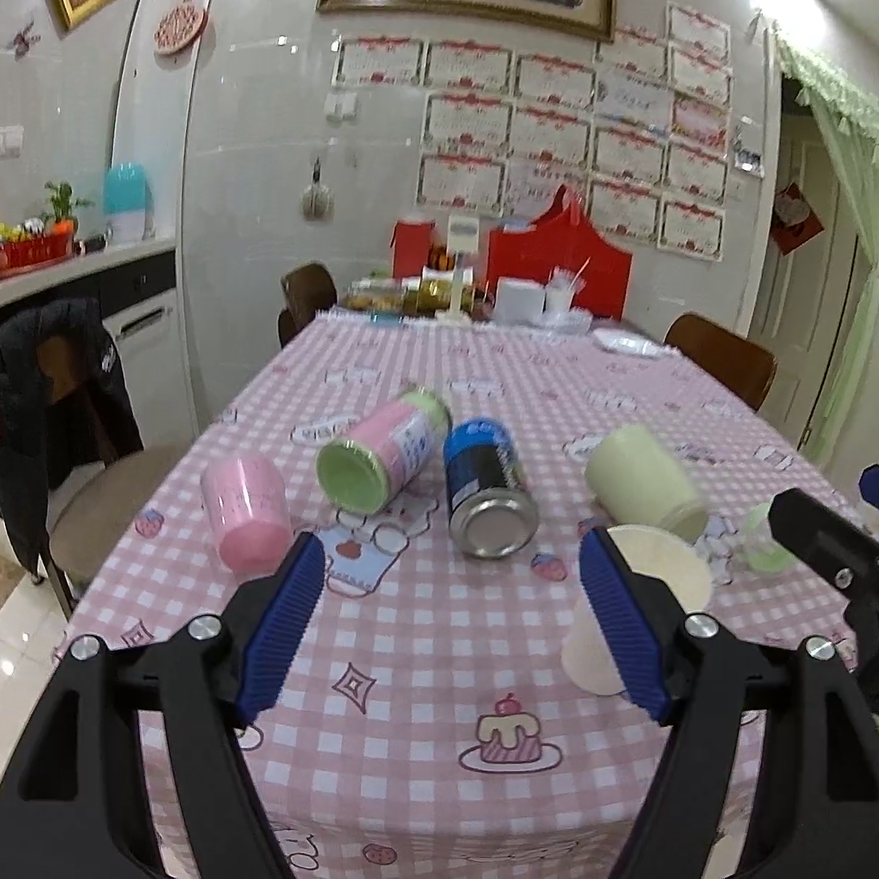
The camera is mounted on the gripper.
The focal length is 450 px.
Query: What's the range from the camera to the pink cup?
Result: 11.1 in
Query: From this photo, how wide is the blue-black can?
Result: 2.3 in
